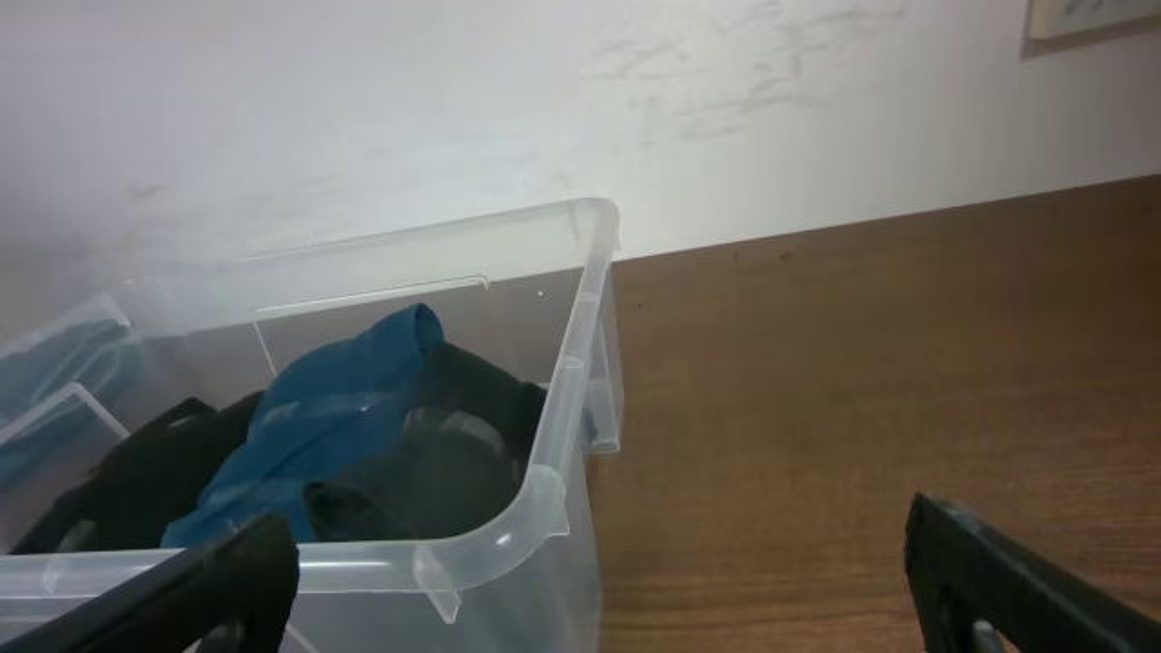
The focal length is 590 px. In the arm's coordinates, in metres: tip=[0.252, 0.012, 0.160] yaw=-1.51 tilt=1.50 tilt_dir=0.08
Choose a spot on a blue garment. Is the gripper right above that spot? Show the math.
Blue garment: pixel (332, 409)
Spot straight below the gripper: below the picture
Offset right in the picture ~ -0.165 m
Offset up in the picture ~ 0.205 m
Picture right, in the arm's axes = (cos(yaw), sin(yaw)) = (cos(-1.51), sin(-1.51)) = (0.061, -0.998)
Picture up, in the arm's axes = (-sin(yaw), cos(yaw)) = (0.998, 0.061)
Move = offset right * picture right + offset up * picture up = -0.165 * (0.061, -0.998) + 0.205 * (0.998, 0.061) = (0.195, 0.177) m
Target = tip + move = (0.252, 0.012) + (0.195, 0.177) = (0.447, 0.189) m
Distance to move = sqrt(0.195**2 + 0.177**2) = 0.263 m
Lined up (within 0.02 m)? 0.263 >= 0.02, so no
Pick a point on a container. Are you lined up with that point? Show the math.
Container: pixel (349, 282)
Spot straight below the gripper: below the picture
Offset right in the picture ~ -0.183 m
Offset up in the picture ~ 0.319 m
Picture right, in the arm's axes = (cos(yaw), sin(yaw)) = (cos(-1.51), sin(-1.51)) = (0.061, -0.998)
Picture up, in the arm's axes = (-sin(yaw), cos(yaw)) = (0.998, 0.061)
Move = offset right * picture right + offset up * picture up = -0.183 * (0.061, -0.998) + 0.319 * (0.998, 0.061) = (0.307, 0.202) m
Target = tip + move = (0.252, 0.012) + (0.307, 0.202) = (0.559, 0.214) m
Distance to move = sqrt(0.307**2 + 0.202**2) = 0.367 m
Lined up (within 0.02 m)? 0.367 >= 0.02, so no
